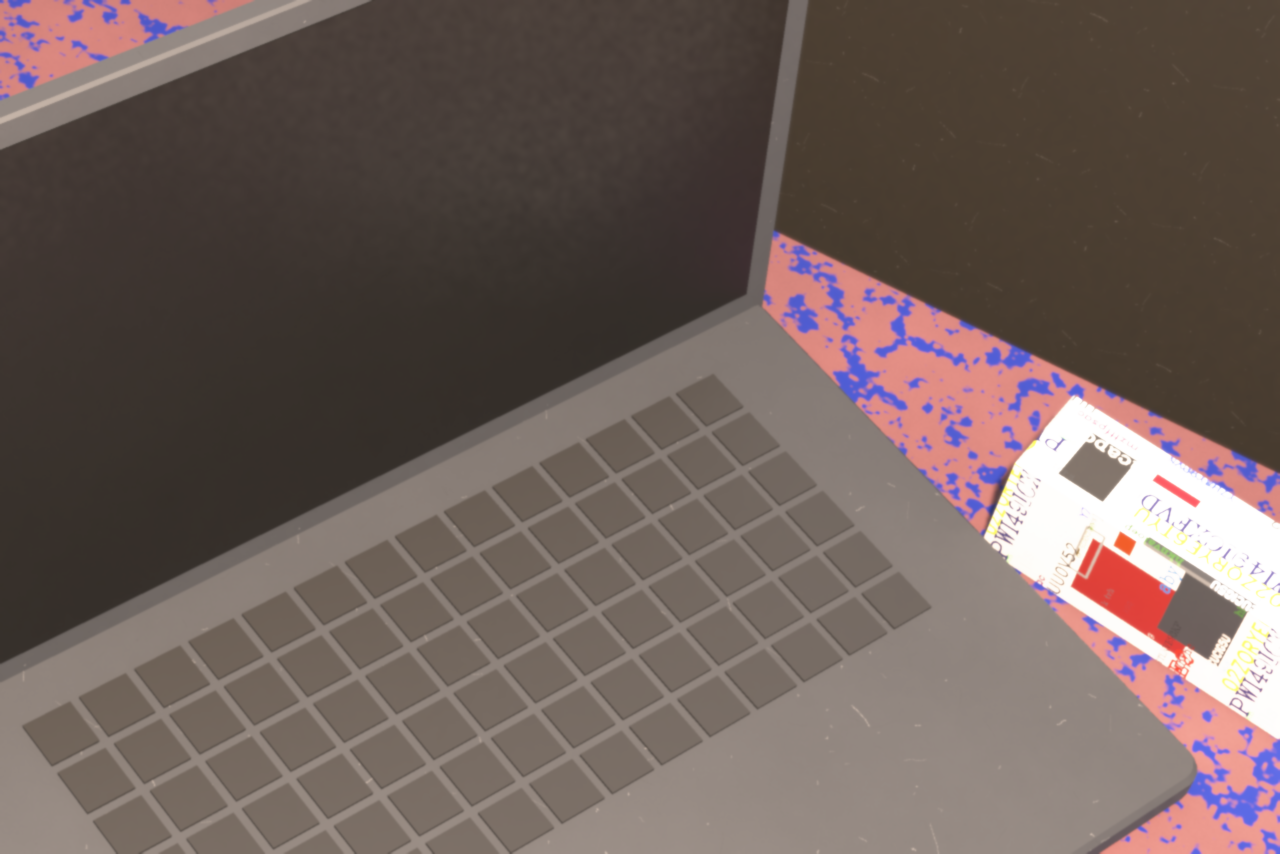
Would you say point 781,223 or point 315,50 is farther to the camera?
point 781,223

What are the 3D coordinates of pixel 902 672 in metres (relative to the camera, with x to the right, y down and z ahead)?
(0.082, 0.076, 0.968)

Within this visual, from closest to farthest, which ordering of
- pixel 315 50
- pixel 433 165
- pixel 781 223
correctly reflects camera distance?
pixel 315 50 → pixel 433 165 → pixel 781 223

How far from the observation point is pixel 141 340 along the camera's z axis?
2.818 feet

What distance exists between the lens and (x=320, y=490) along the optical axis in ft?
3.135

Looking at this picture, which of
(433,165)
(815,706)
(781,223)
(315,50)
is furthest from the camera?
(781,223)

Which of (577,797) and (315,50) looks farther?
(577,797)

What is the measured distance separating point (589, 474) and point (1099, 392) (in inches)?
7.61

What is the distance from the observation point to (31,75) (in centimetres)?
108.3

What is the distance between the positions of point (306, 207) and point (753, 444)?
0.206 meters

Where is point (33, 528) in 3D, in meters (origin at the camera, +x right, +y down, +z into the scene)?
(-0.171, 0.029, 0.877)

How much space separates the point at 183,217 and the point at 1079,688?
325 millimetres

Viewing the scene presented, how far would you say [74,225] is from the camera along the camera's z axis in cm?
81.4

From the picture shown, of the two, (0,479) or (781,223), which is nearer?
(0,479)

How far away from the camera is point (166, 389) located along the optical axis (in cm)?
87.9

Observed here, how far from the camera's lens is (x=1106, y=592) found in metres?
0.998

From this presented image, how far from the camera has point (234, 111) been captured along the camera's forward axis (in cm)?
82.8

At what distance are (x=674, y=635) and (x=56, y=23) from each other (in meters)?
0.331

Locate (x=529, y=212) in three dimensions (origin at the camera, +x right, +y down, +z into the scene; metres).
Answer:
(-0.033, -0.065, 0.940)

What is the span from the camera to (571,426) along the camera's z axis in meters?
1.008

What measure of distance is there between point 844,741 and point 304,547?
6.94 inches

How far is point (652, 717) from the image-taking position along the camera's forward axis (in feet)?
3.085

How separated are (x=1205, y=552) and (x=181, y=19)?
41.2 centimetres
